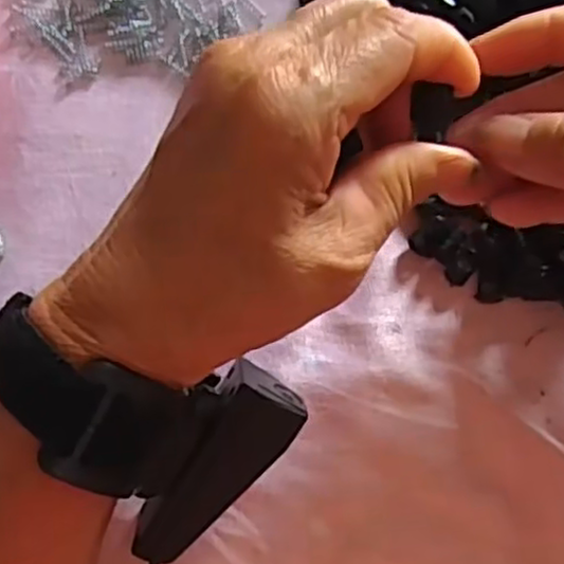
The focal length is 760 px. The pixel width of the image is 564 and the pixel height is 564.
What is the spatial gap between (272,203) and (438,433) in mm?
125

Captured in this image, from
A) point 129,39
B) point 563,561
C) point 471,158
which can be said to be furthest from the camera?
point 129,39

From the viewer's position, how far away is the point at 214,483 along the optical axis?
24.6 centimetres

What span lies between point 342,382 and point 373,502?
45 mm

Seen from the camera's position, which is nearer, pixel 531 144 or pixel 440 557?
pixel 531 144

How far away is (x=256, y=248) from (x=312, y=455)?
107 mm

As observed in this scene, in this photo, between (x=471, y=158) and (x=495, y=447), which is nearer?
(x=471, y=158)

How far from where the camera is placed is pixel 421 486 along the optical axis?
0.274m

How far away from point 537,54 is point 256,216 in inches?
4.24

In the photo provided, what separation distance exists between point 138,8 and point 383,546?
0.232m

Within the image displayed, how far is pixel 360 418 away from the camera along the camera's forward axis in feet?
0.915

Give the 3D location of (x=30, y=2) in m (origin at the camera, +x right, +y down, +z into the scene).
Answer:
(-0.103, -0.114, 0.318)

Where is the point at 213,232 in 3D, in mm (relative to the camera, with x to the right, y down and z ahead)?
(-18, -13, 199)

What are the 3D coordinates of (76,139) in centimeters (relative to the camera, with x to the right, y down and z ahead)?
(-8.2, -5.6, 30.7)

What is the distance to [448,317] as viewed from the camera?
28.8cm

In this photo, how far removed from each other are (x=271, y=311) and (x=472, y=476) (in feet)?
0.370

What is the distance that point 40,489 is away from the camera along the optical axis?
20.7 cm

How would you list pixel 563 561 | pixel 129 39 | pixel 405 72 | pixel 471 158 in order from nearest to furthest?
pixel 405 72 → pixel 471 158 → pixel 563 561 → pixel 129 39

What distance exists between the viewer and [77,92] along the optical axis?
1.020ft

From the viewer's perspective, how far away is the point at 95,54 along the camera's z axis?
1.027 ft

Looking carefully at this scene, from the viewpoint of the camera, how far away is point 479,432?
276 millimetres

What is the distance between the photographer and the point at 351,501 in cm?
27.4

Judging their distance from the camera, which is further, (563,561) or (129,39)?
(129,39)
